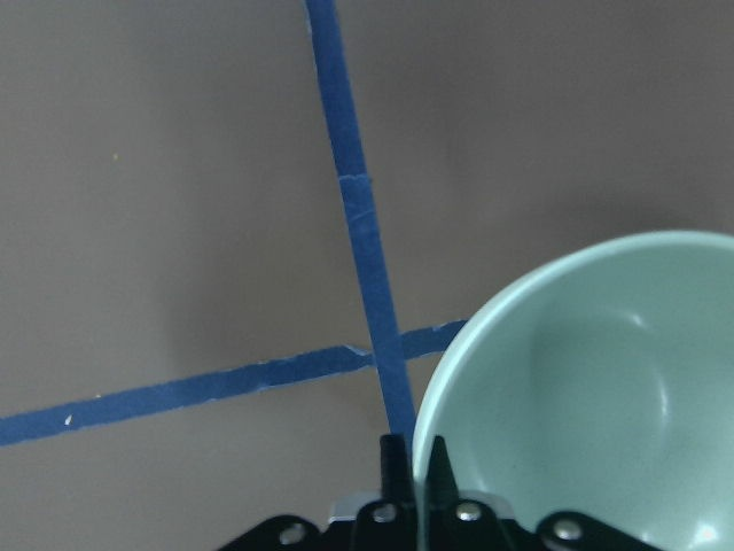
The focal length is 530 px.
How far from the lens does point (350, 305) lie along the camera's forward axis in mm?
179

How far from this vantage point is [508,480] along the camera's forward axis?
0.569 ft

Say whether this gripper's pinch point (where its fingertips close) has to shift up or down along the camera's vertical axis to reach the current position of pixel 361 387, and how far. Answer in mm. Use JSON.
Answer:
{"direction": "up", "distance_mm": 20}

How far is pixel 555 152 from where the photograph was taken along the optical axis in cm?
17.9

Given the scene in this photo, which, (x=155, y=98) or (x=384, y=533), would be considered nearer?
(x=384, y=533)

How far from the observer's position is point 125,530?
0.18 metres

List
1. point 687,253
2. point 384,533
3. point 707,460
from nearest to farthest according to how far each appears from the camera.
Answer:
point 384,533 < point 687,253 < point 707,460

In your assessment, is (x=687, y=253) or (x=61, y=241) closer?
(x=687, y=253)

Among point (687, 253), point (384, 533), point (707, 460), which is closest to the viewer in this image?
point (384, 533)

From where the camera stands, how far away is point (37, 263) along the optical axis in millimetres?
170

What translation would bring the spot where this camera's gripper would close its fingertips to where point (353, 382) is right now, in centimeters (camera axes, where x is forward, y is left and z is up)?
(2.2, 1.8, 2.1)

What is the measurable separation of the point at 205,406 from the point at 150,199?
71mm

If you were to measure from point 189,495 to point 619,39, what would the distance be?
21.1 cm

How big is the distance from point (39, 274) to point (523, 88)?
168mm

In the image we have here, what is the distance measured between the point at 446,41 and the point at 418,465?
130 millimetres

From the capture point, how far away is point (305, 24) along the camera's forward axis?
0.551 feet

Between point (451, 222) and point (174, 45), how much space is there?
0.10 m

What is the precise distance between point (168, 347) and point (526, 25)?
0.16 m

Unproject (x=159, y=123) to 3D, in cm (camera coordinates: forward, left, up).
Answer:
(16.8, 6.6, 4.9)

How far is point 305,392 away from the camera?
0.594 feet

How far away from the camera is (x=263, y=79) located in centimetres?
16.9

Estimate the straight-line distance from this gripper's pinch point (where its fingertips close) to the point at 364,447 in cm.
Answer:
2.9

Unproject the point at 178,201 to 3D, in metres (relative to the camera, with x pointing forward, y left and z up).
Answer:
(0.171, 0.062, 0.025)

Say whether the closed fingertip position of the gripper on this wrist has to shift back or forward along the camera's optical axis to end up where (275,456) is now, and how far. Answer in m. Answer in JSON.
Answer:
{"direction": "forward", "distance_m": 0.022}

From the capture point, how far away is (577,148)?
0.18 m

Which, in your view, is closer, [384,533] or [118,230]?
[384,533]

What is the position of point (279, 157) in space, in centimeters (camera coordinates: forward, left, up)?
(17.2, 2.9, 3.9)
